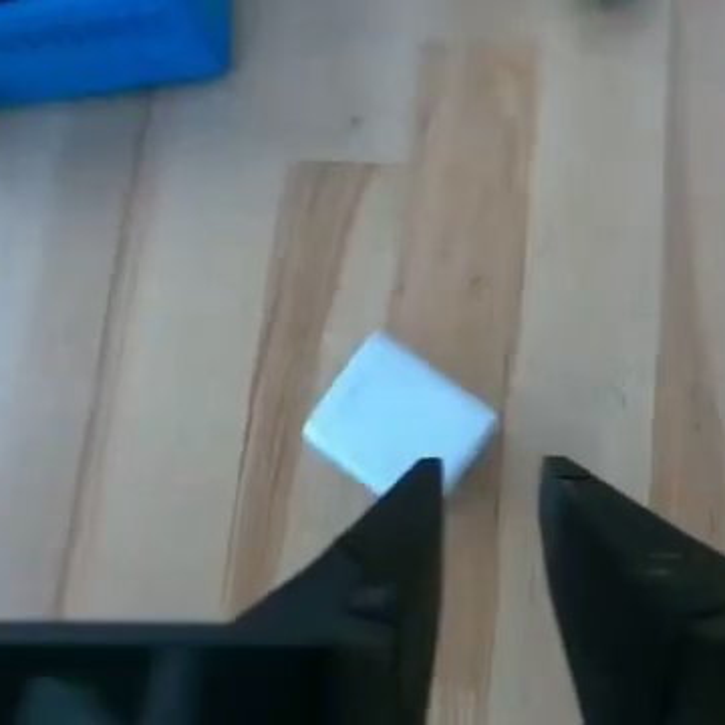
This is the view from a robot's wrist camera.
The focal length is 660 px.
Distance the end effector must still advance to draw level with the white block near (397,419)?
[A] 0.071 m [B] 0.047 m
A
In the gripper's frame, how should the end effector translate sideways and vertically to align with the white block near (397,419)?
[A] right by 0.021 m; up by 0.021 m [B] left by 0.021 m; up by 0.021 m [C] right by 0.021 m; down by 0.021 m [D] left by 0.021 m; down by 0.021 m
D
